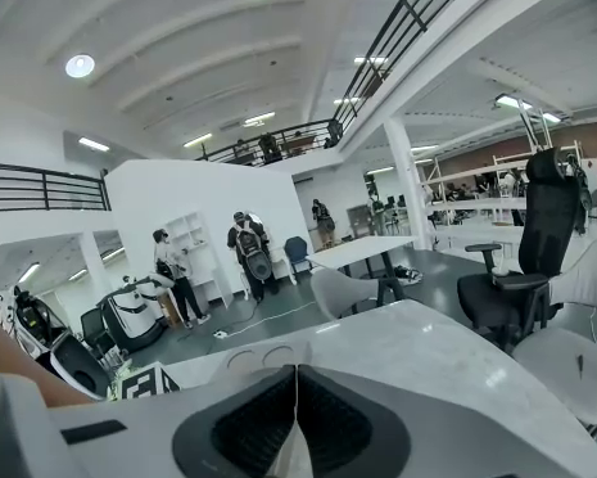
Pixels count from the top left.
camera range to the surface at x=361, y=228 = 6.43 m.
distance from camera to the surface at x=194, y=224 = 3.57 m.
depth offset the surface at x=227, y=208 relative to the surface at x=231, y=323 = 1.08 m.
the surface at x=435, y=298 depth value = 1.72 m.
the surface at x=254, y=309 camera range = 2.91 m.
